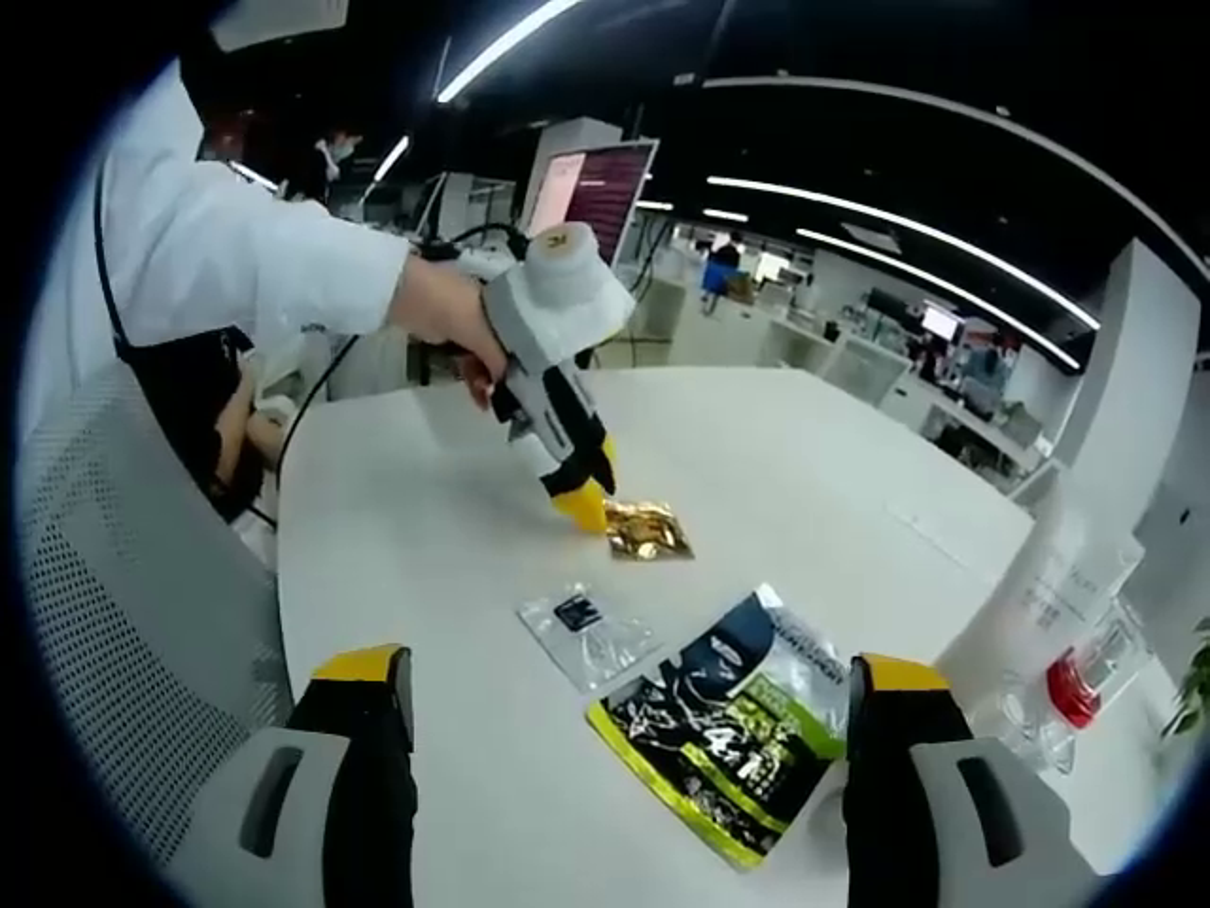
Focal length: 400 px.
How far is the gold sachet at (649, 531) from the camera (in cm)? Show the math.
True size ≈ 6.1 cm
Edges: (608, 529), (683, 533)
Size in pixels = √((683 − 608)² + (533 − 529)²) = 75 px
Depth = focal length × true size ÷ size in pixels = 400 × 6.1 ÷ 75 = 32.5 cm
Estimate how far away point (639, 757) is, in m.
0.16
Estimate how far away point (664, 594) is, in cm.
25.7
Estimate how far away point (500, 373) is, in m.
0.23
